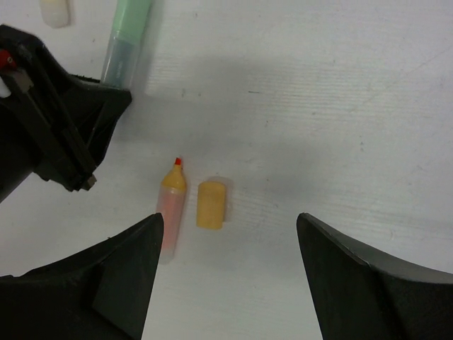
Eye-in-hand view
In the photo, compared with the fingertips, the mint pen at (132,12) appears higher.
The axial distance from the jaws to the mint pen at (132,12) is 0.17 m.
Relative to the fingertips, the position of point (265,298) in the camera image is lower.
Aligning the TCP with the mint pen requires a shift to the left.
